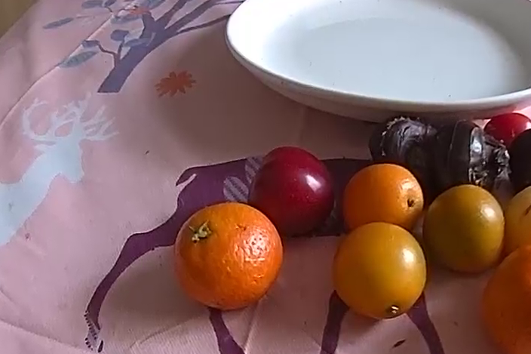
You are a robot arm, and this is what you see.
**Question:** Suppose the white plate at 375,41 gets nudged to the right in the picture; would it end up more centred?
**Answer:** No.

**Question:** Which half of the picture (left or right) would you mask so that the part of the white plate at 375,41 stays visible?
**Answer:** Left.

